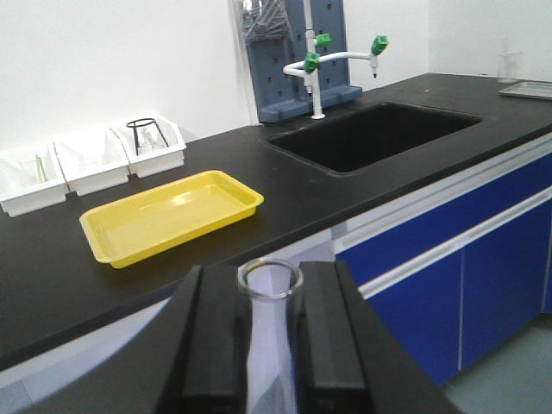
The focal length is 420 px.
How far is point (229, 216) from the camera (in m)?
0.826
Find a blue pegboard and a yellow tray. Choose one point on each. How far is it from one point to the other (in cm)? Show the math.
Blue pegboard: at (282, 99), depth: about 152.9 cm
Yellow tray: at (127, 230), depth: about 89.3 cm
Gap in the image plane: about 53.7 cm
Depth gap = 152.9 - 89.3 = 63.6 cm
Total distance = sqrt(gap in the image plane^2 + depth gap^2) = sqrt(53.7^2 + 63.6^2) = 83.2 cm
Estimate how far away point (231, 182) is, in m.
0.967
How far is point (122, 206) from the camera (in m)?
0.956
